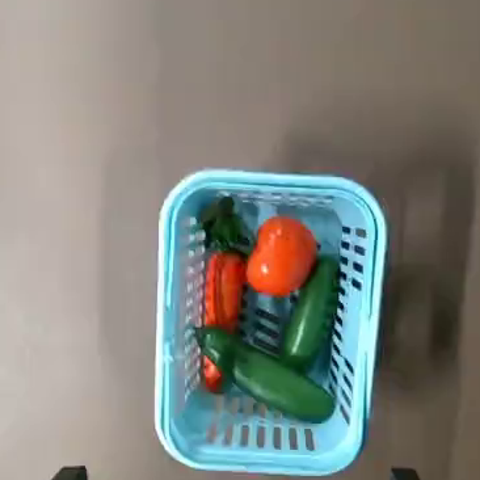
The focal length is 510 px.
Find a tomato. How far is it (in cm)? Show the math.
Position in the image: (281, 255)
Edges: (269, 296), (296, 219)
Apparent size = √((296 - 269)² + (296 - 219)²) = 82 px
Physical size ≈ 8.5 cm
Depth = focal length × physical size / apparent size = 510 × 8.5 / 82 = 52.9 cm
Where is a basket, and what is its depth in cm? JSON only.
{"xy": [266, 432], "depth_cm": 53.2}
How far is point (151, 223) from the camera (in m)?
0.594
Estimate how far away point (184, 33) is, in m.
0.560
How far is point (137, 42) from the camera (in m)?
0.561
